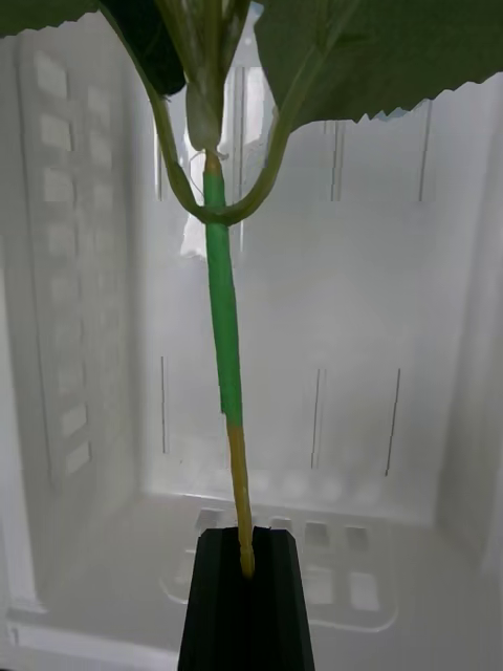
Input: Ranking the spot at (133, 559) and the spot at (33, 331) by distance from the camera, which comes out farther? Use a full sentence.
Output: Of the pair the spot at (133, 559) and the spot at (33, 331), the one farther out is the spot at (133, 559).
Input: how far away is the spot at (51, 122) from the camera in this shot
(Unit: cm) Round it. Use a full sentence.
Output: The spot at (51, 122) sits 20 cm from the camera.
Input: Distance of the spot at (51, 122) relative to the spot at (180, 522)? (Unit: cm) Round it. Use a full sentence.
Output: The distance of the spot at (180, 522) from the spot at (51, 122) is about 26 cm.
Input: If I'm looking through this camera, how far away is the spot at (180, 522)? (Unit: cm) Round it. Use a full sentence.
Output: The depth of the spot at (180, 522) is 29 cm.
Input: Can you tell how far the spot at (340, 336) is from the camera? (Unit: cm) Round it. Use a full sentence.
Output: The camera is separated from the spot at (340, 336) by 27 cm.
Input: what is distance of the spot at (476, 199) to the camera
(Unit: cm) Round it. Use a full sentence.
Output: The camera is separated from the spot at (476, 199) by 24 cm.
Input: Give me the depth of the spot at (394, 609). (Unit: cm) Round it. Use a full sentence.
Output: The depth of the spot at (394, 609) is 23 cm.
